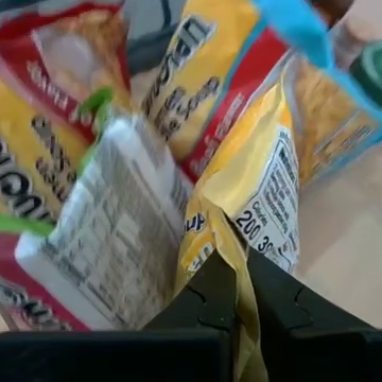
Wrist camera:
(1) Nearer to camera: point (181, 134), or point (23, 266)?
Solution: point (23, 266)
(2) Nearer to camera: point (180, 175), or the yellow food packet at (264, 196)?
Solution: the yellow food packet at (264, 196)
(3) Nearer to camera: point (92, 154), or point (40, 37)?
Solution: point (92, 154)
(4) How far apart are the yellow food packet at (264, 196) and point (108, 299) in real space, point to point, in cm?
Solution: 6.1 centimeters
